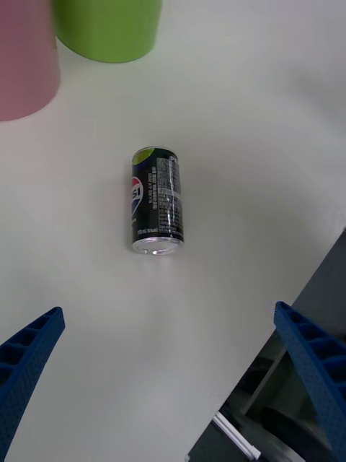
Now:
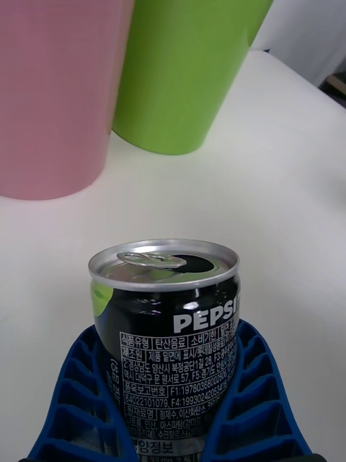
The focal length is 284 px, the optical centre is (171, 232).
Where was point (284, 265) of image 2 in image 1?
[222, 153]
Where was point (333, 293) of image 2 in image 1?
[264, 173]
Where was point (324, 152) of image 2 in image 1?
[283, 38]
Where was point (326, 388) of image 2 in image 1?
[244, 240]
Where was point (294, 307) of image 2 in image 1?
[227, 186]
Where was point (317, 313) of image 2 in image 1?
[247, 189]
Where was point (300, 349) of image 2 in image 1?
[228, 215]
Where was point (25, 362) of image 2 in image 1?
[22, 236]
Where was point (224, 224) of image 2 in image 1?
[171, 124]
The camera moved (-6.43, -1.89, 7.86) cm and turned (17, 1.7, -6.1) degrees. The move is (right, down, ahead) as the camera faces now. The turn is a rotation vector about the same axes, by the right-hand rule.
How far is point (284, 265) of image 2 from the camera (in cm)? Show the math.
Match in image 1: (222, 153)
Lens distortion: small
Corrected for the turn = (222, 153) rotated by (-17, -1.7, 6.1) degrees = (215, 244)
Shift in x = 215 − 284 = -69 px
Pixels from centre = 215 − 171 = 44 px
Depth = (focal length × move right − pixels from centre × move ahead) / shift = (284 × (-6.43) − 44 × 7.86) / (-69) = (-1826.12 − 345.84) / (-69) = -2171.96 / (-69) = 31.5 cm
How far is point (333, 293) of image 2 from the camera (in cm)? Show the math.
Match in image 1: (264, 173)
Lens distortion: small
Corrected for the turn = (264, 173) rotated by (-17, -1.7, 6.1) degrees = (255, 268)
Shift in x = 255 − 333 = -78 px
Pixels from centre = 255 − 171 = 84 px
Depth = (focal length × move right − pixels from centre × move ahead) / shift = (284 × (-6.43) − 84 × 7.86) / (-78) = (-1826.12 − 660.24) / (-78) = -2486.36 / (-78) = 31.9 cm
